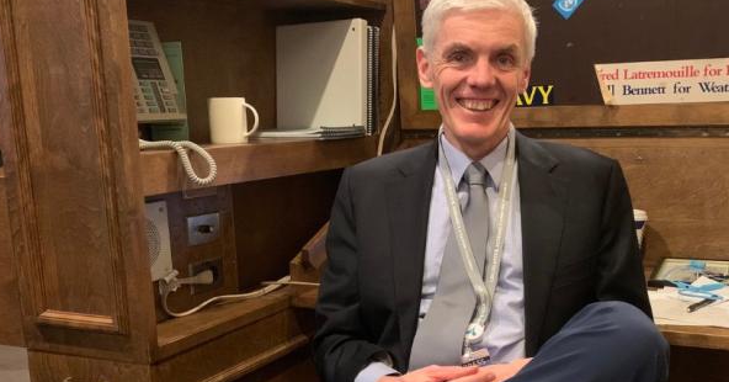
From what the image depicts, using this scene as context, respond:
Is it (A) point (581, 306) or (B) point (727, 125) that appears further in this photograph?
(B) point (727, 125)

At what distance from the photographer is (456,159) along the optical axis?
1.34 m

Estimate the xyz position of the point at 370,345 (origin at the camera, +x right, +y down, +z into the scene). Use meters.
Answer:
(0.01, 0.32, 1.32)

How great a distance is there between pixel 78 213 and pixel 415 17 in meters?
1.16

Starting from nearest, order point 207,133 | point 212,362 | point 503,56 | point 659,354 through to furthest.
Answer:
point 659,354, point 503,56, point 212,362, point 207,133

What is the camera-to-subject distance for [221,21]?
181 cm

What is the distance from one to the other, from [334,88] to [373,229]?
0.73m

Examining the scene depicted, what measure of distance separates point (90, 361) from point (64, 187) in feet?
1.18

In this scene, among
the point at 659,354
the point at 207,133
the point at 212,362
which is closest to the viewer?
the point at 659,354

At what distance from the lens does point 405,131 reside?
2.08 m

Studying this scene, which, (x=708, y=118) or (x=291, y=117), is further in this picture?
(x=291, y=117)

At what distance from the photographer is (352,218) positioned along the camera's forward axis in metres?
1.39

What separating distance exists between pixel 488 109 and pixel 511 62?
0.10m

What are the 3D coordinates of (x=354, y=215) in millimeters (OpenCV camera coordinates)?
(-21, 52, 1385)

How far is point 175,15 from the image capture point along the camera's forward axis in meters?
1.68

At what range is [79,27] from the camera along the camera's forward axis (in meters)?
1.19

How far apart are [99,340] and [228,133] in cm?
59

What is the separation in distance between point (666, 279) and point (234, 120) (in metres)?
1.21

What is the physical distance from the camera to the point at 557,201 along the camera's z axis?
1270 mm

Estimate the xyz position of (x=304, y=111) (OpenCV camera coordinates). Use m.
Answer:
(-0.18, -0.25, 1.99)

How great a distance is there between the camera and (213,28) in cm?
179

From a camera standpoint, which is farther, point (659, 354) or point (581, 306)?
point (581, 306)

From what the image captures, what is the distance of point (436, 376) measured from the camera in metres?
1.13
